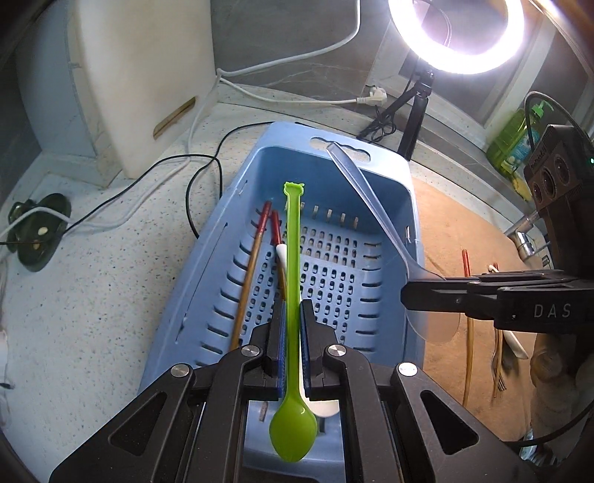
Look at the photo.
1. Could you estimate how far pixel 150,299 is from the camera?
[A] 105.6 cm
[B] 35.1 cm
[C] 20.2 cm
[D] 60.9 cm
C
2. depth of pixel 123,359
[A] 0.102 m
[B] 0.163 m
B
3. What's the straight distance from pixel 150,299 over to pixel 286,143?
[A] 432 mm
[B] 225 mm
B
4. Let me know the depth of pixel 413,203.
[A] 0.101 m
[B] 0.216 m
B
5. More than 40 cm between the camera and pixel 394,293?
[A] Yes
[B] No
B
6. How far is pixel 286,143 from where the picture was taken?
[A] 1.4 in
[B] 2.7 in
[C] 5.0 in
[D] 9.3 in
D
